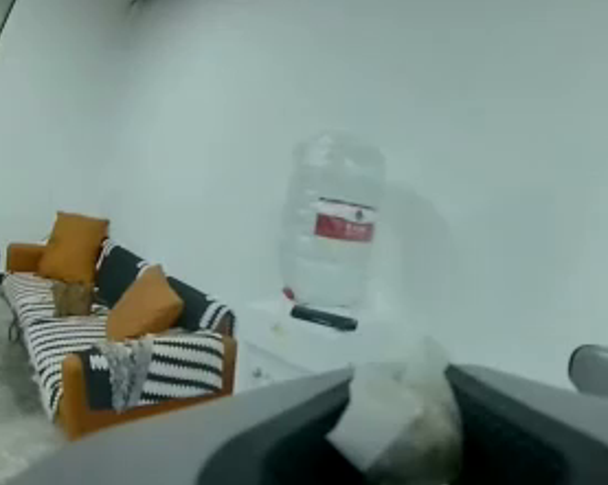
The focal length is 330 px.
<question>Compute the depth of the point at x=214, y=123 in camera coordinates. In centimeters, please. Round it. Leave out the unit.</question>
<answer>167</answer>
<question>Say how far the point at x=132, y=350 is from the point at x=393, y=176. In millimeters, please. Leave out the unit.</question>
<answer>1032</answer>
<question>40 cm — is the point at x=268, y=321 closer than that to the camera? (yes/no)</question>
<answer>No.</answer>
